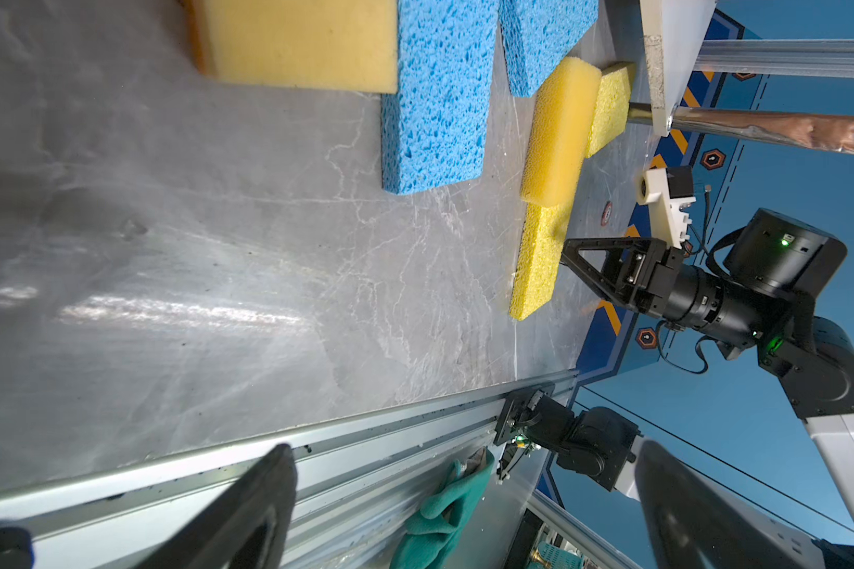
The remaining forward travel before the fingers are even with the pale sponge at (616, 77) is thirty-six centimetres.
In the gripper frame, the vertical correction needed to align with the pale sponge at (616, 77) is nine centimetres up.
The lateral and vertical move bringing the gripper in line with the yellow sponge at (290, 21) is six centimetres left and ten centimetres up.
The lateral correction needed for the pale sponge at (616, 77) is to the right.
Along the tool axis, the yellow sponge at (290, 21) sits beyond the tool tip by seven centimetres.
